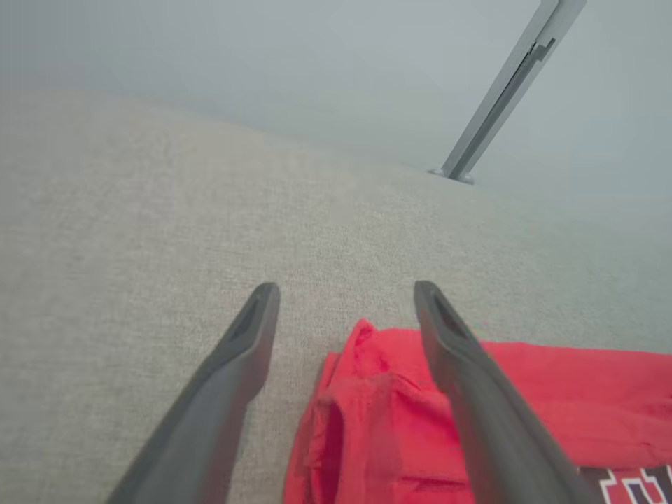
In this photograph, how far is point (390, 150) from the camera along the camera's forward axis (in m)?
0.657

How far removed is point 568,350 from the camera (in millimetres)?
202

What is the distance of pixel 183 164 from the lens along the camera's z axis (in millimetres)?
250

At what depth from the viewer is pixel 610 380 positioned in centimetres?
19.2

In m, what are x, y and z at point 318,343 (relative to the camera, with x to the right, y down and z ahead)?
(-0.009, 0.046, 0.173)

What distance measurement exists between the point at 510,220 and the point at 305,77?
39.3cm

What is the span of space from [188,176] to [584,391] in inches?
11.18

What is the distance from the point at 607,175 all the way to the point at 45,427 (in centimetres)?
99.9

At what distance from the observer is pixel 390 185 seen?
316 mm

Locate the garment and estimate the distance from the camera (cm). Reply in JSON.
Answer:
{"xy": [605, 399], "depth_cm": 18.6}

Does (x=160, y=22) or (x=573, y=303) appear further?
(x=160, y=22)

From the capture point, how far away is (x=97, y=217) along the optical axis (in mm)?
193

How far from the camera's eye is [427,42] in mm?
532

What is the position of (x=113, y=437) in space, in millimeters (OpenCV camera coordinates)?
(-81, 68, 123)

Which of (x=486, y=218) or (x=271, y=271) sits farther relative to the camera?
(x=486, y=218)

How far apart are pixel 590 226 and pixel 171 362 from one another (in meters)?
0.450

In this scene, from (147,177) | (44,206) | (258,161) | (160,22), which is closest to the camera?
(44,206)

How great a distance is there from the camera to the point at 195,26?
487 mm
